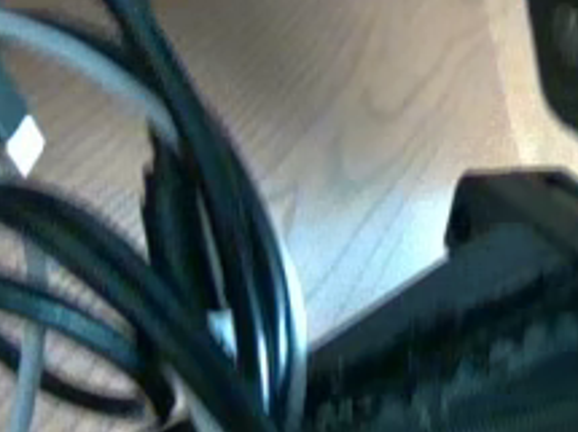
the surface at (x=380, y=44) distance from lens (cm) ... 57
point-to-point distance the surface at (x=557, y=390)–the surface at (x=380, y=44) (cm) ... 47
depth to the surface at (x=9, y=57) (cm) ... 27
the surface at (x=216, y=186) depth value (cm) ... 12
